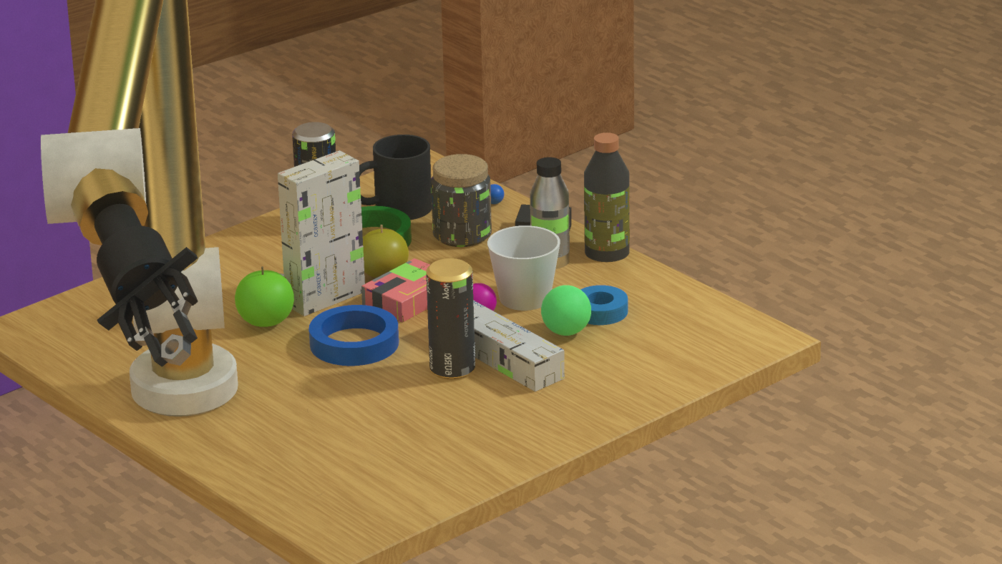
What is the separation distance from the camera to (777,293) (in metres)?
5.583

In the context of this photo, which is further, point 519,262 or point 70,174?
point 519,262

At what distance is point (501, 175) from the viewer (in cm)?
598.6

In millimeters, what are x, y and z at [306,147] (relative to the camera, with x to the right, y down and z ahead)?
(-241, -167, 3916)

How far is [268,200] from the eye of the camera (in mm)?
5953

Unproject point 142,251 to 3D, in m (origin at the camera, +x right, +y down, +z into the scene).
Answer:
(-0.354, -0.030, 3.123)

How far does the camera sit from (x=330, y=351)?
3.675 m

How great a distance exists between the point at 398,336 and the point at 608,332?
0.816 feet

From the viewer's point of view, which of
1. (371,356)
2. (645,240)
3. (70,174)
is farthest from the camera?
(645,240)

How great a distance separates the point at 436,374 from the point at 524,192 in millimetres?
2333

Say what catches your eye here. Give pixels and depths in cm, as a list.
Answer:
- box (516, 350): 362.1 cm
- ball (566, 310): 369.2 cm

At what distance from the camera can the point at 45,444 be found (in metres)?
5.182

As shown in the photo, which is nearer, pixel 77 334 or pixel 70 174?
pixel 70 174

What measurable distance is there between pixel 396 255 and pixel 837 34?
2.904 metres

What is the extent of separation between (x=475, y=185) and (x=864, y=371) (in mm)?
1595

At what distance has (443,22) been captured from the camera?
232.21 inches

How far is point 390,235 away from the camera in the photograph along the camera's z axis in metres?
3.844

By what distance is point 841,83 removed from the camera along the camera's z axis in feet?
20.875
